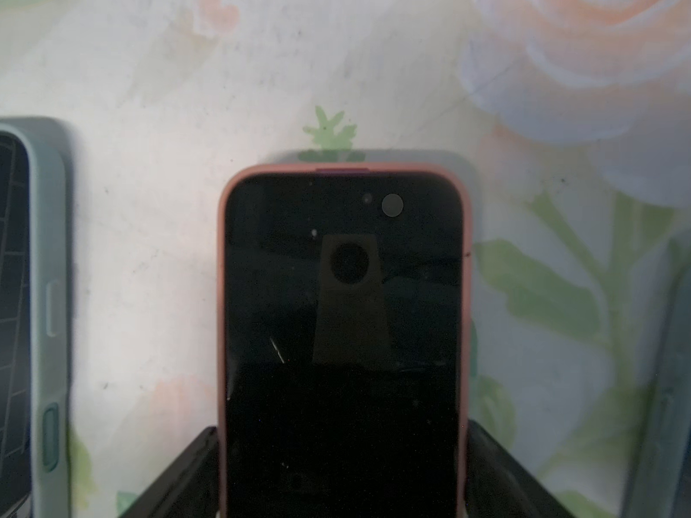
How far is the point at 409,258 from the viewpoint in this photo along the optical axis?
0.09 meters

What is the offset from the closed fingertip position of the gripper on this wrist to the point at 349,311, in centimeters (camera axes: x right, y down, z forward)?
(0.5, -3.9, -0.8)

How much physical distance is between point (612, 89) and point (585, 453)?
11.0 cm

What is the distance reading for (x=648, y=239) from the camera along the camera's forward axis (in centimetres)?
9.8

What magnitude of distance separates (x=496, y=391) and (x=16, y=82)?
0.652 ft

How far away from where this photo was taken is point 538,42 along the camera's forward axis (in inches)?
3.96

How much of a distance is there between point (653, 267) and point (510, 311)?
1.81 inches

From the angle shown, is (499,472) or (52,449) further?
(52,449)

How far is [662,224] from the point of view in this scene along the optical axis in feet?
0.32

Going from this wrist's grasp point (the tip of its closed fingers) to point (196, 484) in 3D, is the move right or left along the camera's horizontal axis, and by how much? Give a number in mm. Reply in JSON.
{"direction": "left", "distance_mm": 34}

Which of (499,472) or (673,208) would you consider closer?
(499,472)

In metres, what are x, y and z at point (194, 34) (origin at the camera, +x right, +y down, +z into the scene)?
(-0.054, -0.074, 0.103)

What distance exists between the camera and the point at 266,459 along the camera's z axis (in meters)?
0.08

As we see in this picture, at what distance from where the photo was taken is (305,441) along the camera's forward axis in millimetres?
85

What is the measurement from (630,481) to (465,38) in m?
0.14

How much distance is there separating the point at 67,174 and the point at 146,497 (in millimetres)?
104

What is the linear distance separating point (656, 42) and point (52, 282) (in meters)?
0.21

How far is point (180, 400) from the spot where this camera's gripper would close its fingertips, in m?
0.06

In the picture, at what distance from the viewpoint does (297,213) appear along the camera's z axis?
88mm

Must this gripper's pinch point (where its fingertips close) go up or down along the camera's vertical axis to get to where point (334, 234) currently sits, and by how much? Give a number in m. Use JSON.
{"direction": "up", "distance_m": 0.060}

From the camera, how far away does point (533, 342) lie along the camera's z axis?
9.7cm

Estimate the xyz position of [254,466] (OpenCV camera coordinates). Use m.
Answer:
(-0.027, 0.058, 0.084)

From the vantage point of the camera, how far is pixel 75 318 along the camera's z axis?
0.326 ft

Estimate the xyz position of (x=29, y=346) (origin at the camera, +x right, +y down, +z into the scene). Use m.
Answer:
(-0.107, 0.028, 0.092)
